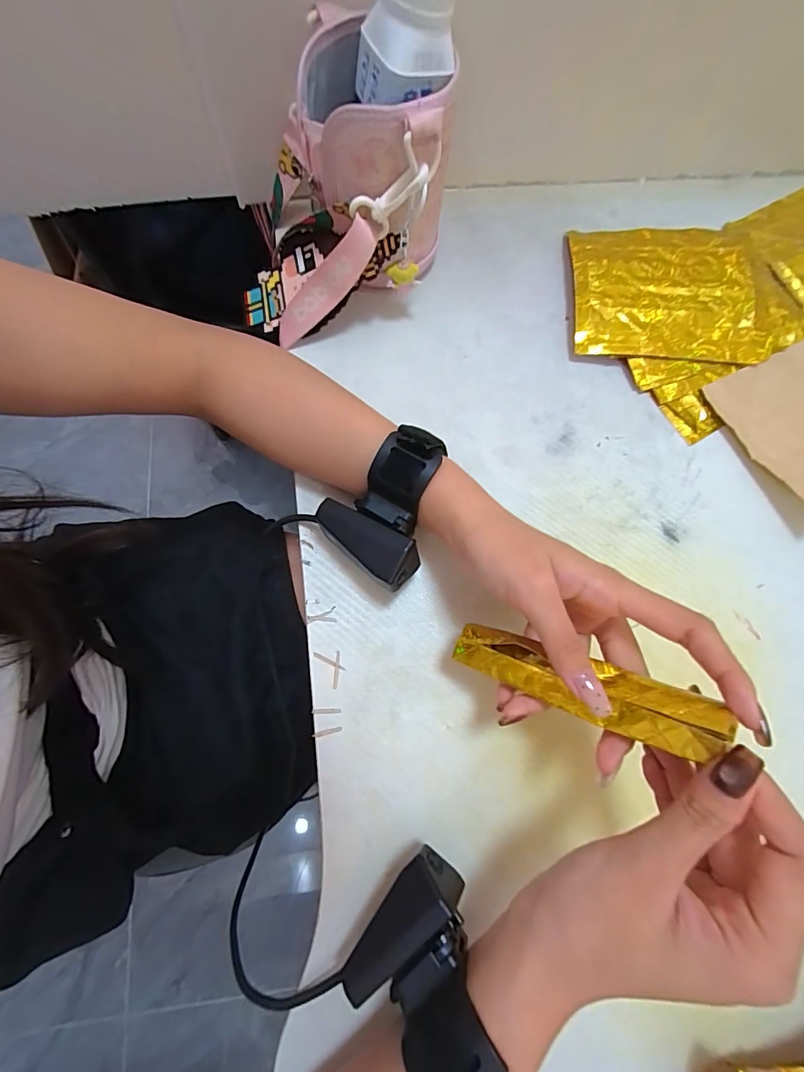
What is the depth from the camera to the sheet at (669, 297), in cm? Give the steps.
Edge pixels: (572, 300), (759, 300)
Actual size across the view ≈ 15.4 cm
Size in pixels = 759 - 572 = 187 px
Focal length ≈ 440 px
Distance = focal length × actual size / size in pixels = 440 × 15.4 / 187 = 36.2 cm
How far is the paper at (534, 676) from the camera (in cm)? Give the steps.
Edge pixels: (456, 641), (735, 742)
Actual size across the view ≈ 14.6 cm
Size in pixels = √((735 - 456)² + (742 - 641)²) = 297 px
Distance = focal length × actual size / size in pixels = 440 × 14.6 / 297 = 21.6 cm
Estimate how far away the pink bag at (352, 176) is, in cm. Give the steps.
Edge pixels: (363, 13), (270, 338)
Actual size across the view ≈ 23.9 cm
Size in pixels = √((363 - 270)² + (338 - 13)²) = 338 px
Distance = focal length × actual size / size in pixels = 440 × 23.9 / 338 = 31.1 cm
